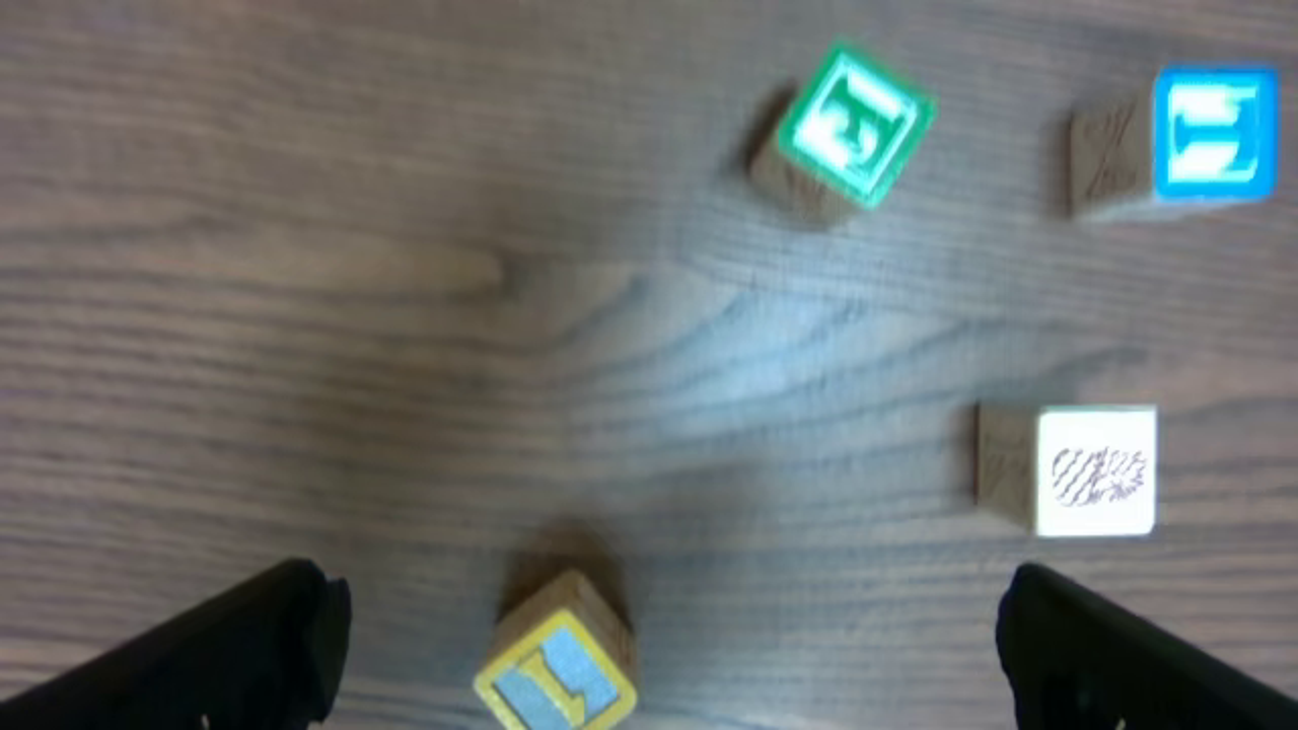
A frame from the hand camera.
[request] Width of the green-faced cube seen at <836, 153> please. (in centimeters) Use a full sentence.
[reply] The width across the green-faced cube seen at <836, 153> works out to 2.9 cm.
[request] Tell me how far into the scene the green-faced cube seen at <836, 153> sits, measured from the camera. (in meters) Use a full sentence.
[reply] From the lens, the green-faced cube seen at <836, 153> is about 0.155 m away.
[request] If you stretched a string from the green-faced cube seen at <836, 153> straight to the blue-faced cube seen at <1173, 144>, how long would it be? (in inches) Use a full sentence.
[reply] As the crow flies, the green-faced cube seen at <836, 153> to the blue-faced cube seen at <1173, 144> is 3.3 in.
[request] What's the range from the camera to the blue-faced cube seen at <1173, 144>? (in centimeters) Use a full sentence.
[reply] The distance between the lens and the blue-faced cube seen at <1173, 144> is 15.9 cm.
